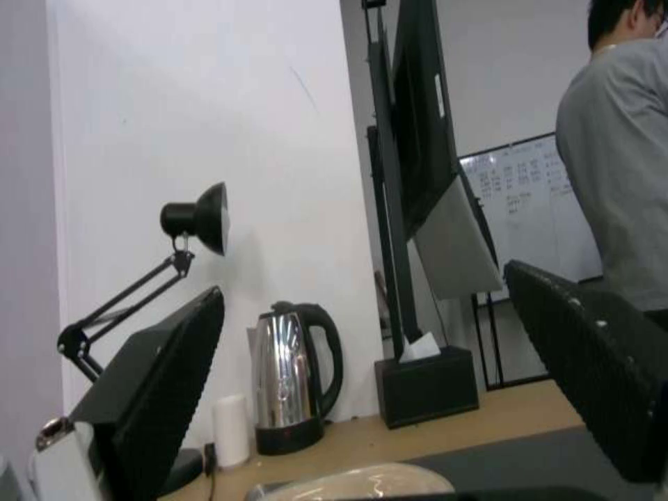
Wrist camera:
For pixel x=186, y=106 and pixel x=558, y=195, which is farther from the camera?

Pixel x=558, y=195.

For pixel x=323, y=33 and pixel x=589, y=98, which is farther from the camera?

Pixel x=589, y=98.

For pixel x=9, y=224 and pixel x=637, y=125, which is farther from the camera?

Pixel x=637, y=125.

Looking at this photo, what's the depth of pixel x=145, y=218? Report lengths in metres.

0.903 m.

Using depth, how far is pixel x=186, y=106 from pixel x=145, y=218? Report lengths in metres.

0.253 m.

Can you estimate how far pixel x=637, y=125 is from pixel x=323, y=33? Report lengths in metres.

1.009 m.

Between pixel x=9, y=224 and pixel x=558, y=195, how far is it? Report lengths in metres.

3.125 m.

